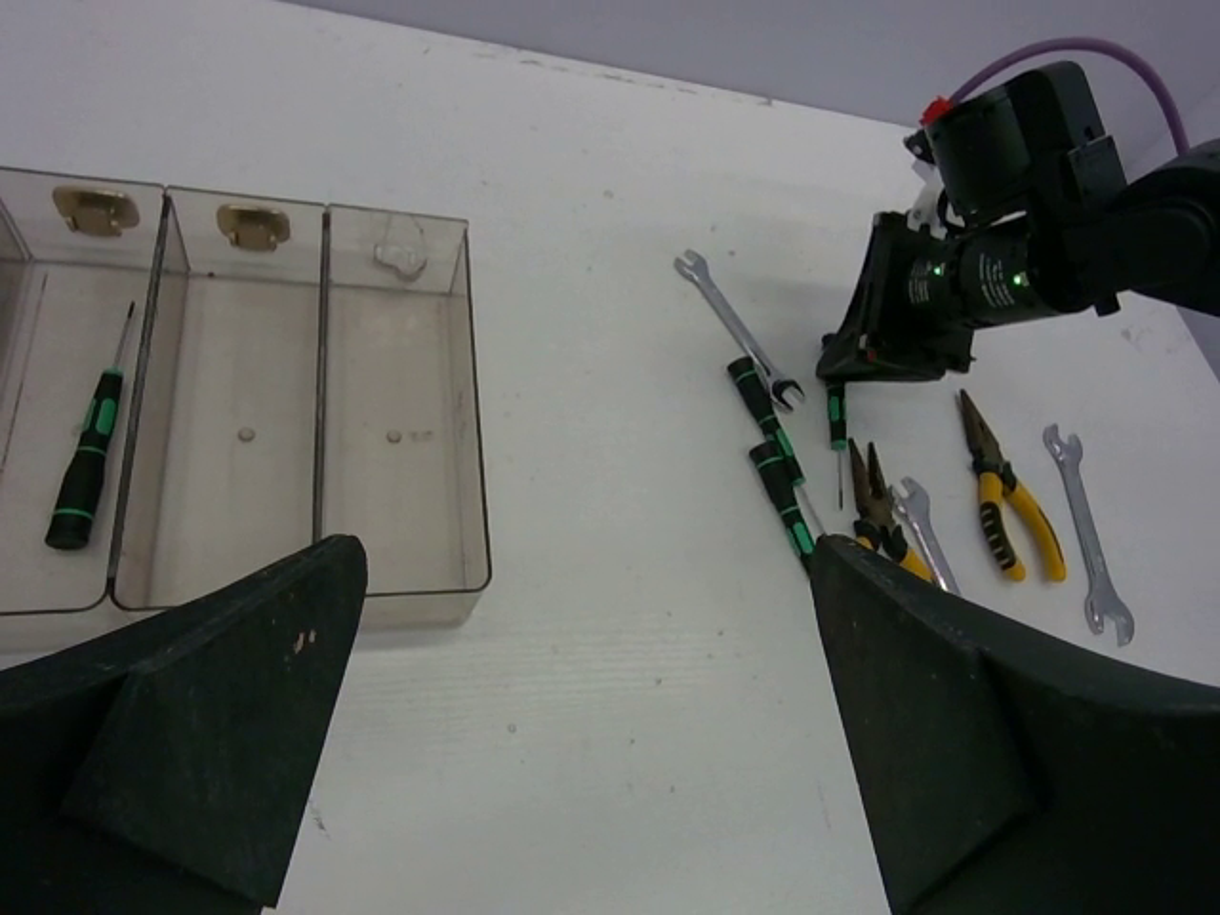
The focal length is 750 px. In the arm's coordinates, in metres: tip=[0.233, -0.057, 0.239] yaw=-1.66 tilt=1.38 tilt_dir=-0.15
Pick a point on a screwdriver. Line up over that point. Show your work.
Screwdriver: pixel (69, 528)
Spot straight below the gripper: (443, 733)
Offset right in the image ≈ -0.182 m
Offset up in the image ≈ 0.080 m
Image right, in the arm's axes = (cos(yaw), sin(yaw)) = (cos(-1.66), sin(-1.66)) = (-0.089, -0.996)
Image up, in the arm's axes = (-sin(yaw), cos(yaw)) = (0.996, -0.089)
Move = offset right × image right + offset up × image up = -0.182 × (-0.089, -0.996) + 0.080 × (0.996, -0.089) = (0.096, 0.174) m
New position = tip + move = (0.233, -0.057) + (0.096, 0.174) = (0.329, 0.117) m
Length of the move = √(0.096² + 0.174²) = 0.199 m
Lined up before the move (within 0.02 m)? 0.199 ≥ 0.02, so no
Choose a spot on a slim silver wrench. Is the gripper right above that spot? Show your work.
Slim silver wrench: pixel (692, 267)
Spot straight below the gripper: (443, 733)
Offset right in the image ≈ 0.149 m
Offset up in the image ≈ 0.341 m
Image right, in the arm's axes = (cos(yaw), sin(yaw)) = (cos(-1.66), sin(-1.66)) = (-0.089, -0.996)
Image up, in the arm's axes = (-sin(yaw), cos(yaw)) = (0.996, -0.089)
Move = offset right × image right + offset up × image up = 0.149 × (-0.089, -0.996) + 0.341 × (0.996, -0.089) = (0.326, -0.179) m
New position = tip + move = (0.233, -0.057) + (0.326, -0.179) = (0.559, -0.236) m
Length of the move = √(0.326² + (-0.179)²) = 0.372 m
Lined up (within 0.02 m)? 0.372 ≥ 0.02, so no
